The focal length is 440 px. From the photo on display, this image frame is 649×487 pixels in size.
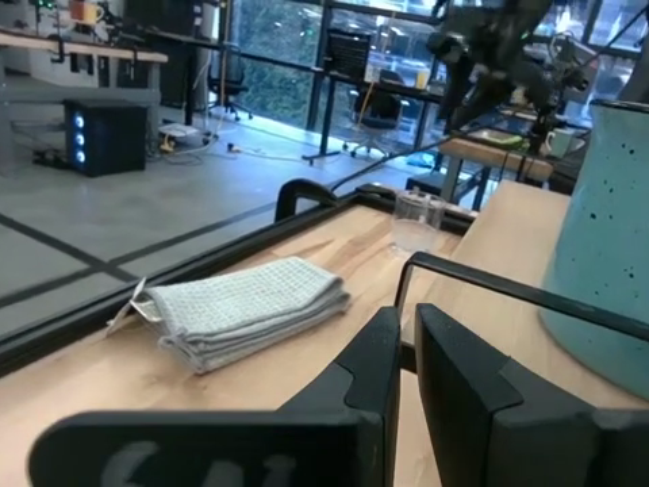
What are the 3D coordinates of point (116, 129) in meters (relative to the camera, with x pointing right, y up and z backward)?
(-1.472, 0.816, -3.265)

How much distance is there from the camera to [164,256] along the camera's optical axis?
2.36 meters

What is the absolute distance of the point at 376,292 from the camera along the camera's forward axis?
514mm

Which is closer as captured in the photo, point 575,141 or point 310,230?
point 310,230

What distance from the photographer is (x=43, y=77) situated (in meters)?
3.48

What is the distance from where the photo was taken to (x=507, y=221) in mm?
351

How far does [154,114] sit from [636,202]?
390.2 cm

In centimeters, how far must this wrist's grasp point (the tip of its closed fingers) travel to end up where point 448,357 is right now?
3.4

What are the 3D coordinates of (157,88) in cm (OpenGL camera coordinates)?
(-132.2, 123.7, -362.7)

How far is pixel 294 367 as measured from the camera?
0.37 m

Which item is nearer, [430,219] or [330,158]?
[430,219]

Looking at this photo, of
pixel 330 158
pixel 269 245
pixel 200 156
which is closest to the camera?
pixel 269 245

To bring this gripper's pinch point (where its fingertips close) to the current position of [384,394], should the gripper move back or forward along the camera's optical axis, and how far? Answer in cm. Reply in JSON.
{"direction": "back", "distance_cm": 4.6}

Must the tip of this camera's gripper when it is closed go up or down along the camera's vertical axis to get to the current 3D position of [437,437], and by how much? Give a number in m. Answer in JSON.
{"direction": "down", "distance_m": 0.018}

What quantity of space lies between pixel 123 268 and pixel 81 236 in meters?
0.44

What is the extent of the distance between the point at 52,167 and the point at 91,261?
1.56 m

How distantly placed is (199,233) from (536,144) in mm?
1932

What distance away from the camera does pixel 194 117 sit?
491.9 centimetres

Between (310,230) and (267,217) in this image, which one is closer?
(310,230)

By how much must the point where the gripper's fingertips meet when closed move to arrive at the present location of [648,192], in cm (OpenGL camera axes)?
(10.9, 4.0, -5.4)

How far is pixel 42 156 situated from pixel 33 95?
498mm

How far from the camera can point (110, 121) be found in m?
3.21

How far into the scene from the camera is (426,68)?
13.717 feet

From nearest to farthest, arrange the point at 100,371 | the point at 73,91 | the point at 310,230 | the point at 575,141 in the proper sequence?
1. the point at 100,371
2. the point at 310,230
3. the point at 575,141
4. the point at 73,91

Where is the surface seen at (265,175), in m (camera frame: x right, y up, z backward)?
(-0.522, 0.620, -4.053)

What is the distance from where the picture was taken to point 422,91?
3.98 m

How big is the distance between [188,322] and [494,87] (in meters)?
0.45
